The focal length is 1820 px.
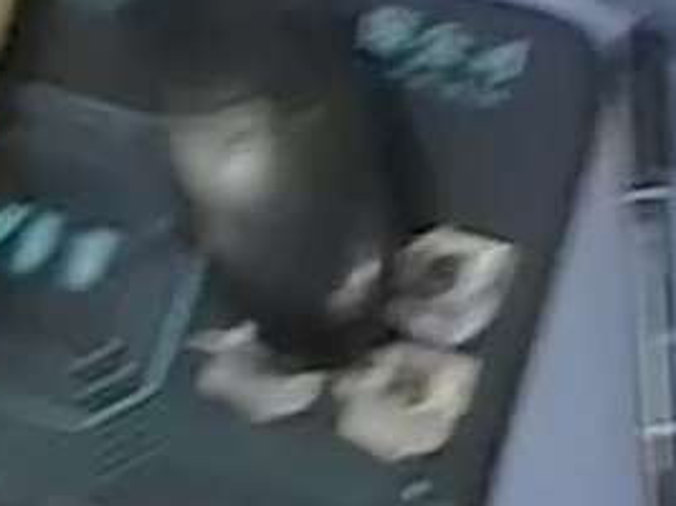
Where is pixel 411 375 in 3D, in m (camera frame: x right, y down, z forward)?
(0.019, 0.031, 0.465)

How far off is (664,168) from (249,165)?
110 millimetres

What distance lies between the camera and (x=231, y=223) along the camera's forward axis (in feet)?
1.517

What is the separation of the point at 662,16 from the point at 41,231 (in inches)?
6.88

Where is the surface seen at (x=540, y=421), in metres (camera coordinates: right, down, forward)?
(0.051, 0.043, 0.458)

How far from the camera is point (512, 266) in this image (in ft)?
1.550

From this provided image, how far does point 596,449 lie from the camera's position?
1.489ft

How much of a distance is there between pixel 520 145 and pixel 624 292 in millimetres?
50

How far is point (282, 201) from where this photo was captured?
46.1 centimetres

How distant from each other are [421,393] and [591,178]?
0.242 ft

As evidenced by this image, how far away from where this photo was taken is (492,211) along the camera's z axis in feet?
1.570

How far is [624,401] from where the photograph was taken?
456 mm

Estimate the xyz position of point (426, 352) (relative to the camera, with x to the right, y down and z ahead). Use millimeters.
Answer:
(23, 26, 466)

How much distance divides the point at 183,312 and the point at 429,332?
0.208ft

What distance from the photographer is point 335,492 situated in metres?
0.453

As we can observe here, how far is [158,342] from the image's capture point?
471mm

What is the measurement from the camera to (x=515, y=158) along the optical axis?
0.484m

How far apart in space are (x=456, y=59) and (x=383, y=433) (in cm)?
10.7
